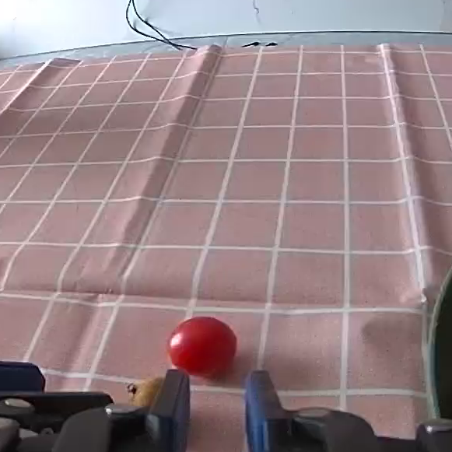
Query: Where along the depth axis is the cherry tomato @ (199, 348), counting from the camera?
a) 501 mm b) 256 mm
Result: b
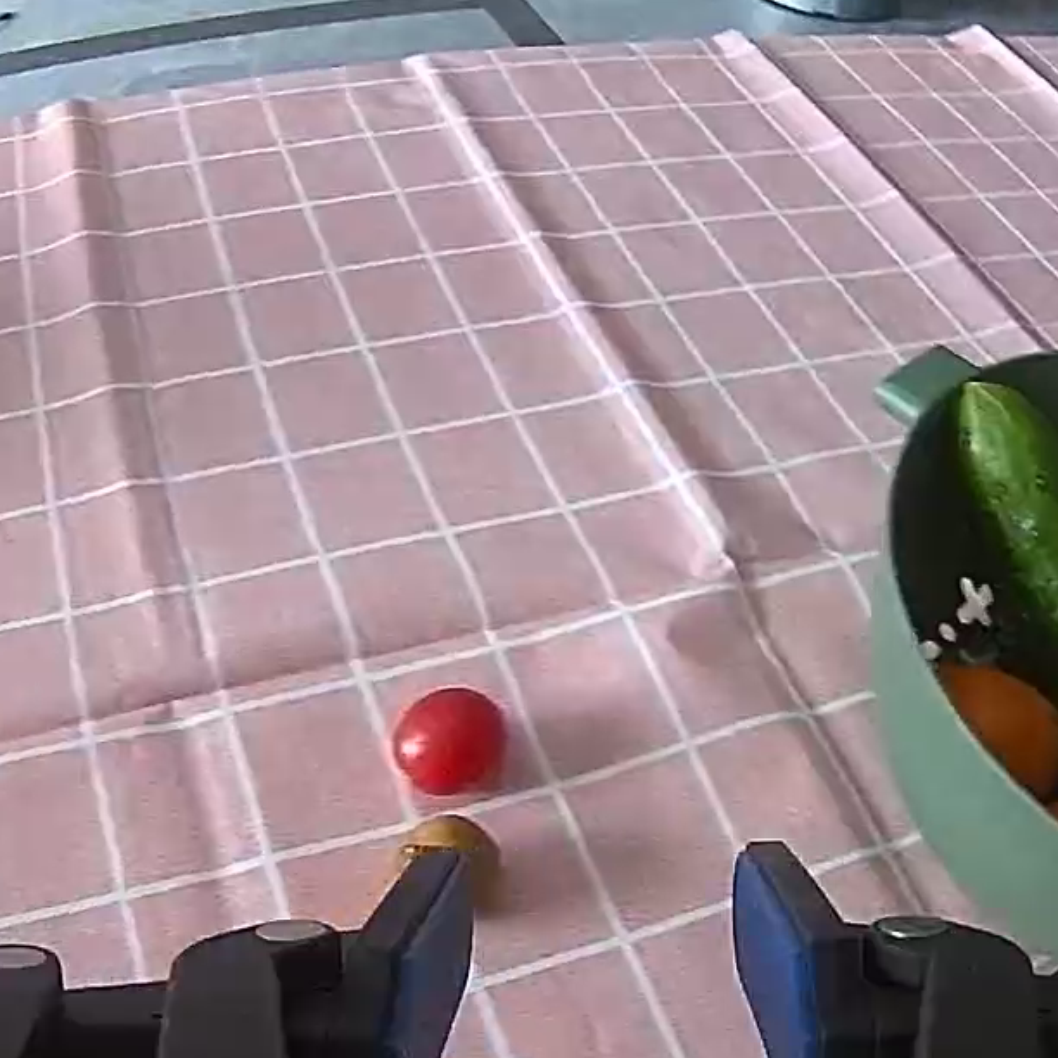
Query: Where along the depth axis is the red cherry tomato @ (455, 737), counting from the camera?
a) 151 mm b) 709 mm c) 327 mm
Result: c
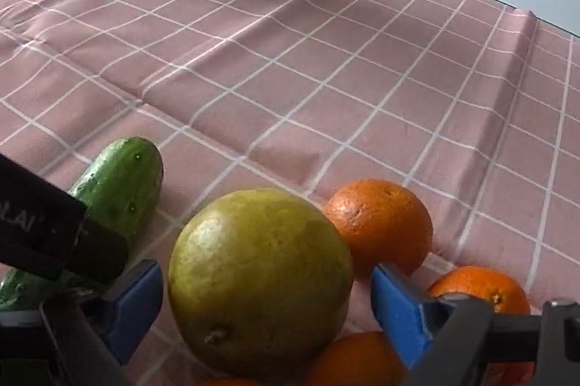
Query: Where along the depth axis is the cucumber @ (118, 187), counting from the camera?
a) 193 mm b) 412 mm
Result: a
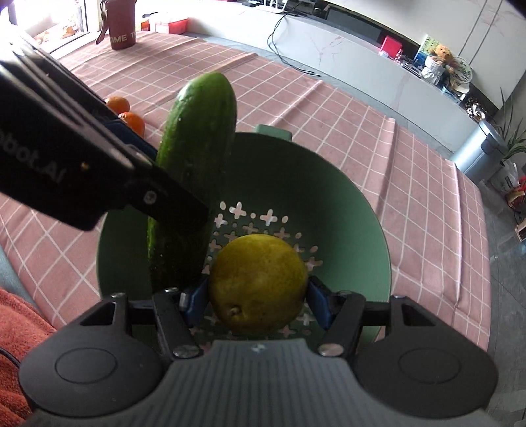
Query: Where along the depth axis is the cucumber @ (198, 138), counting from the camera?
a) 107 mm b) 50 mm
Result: a
